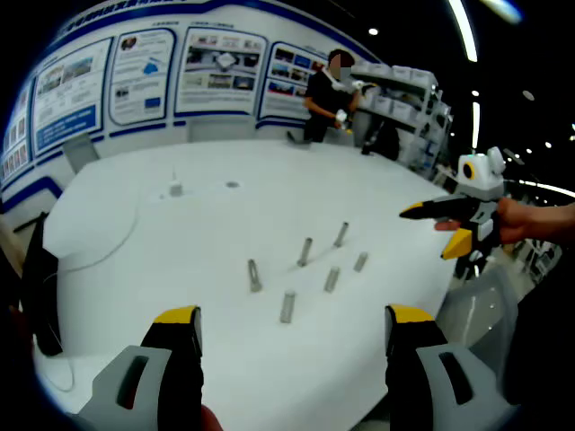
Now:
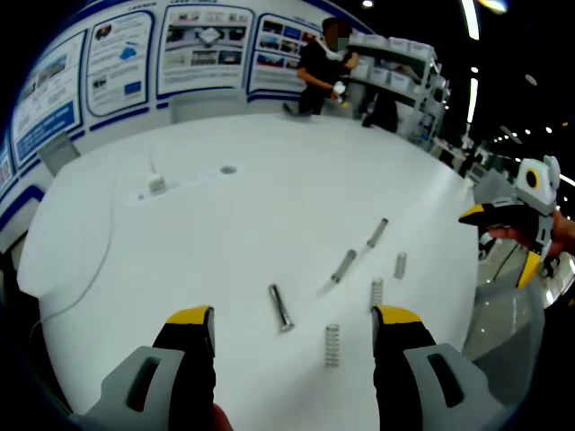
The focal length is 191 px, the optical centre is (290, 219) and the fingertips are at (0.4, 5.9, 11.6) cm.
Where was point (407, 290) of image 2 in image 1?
[365, 282]
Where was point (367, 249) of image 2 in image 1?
[334, 247]
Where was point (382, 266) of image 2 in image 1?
[344, 260]
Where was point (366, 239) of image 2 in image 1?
[333, 240]
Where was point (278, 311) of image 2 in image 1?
[252, 277]
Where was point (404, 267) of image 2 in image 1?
[364, 263]
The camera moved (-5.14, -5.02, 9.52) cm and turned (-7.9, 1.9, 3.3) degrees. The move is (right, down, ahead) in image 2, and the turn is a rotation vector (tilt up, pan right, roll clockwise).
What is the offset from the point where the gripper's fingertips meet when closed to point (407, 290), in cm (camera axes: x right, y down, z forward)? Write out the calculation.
Same point in image 1: (365, 282)
Lens distortion: too large to triangulate
Estimated depth ≈ 24.6 cm
Right of the camera ≈ 18.5 cm
Down from the camera ≈ 11.2 cm
Offset = (right, down, depth) − fingertips = (18.5, 11.2, 24.6) − (0.4, 5.9, 11.6) = (18.1, 5.3, 13.0) cm
Would closing now pinch that exact spot? no
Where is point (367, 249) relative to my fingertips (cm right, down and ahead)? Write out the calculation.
Same point in image 1: (334, 247)
Lens distortion: too large to triangulate
Estimated depth ≈ 30.2 cm
Right of the camera ≈ 13.1 cm
Down from the camera ≈ 5.0 cm
Offset = (right, down, depth) − fingertips = (13.1, 5.0, 30.2) − (0.4, 5.9, 11.6) = (12.7, -0.9, 18.6) cm
Would closing now pinch that exact spot? no
